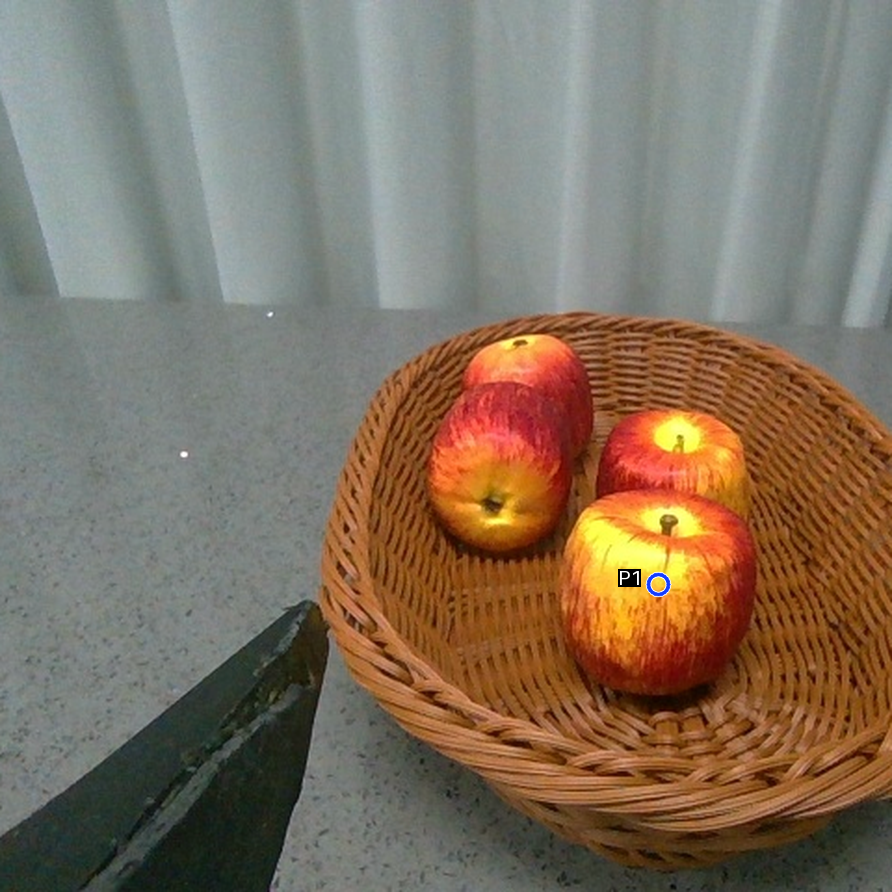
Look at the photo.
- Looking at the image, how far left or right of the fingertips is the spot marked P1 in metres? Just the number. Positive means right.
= +0.022
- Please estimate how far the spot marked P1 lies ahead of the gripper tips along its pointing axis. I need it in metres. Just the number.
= 0.101
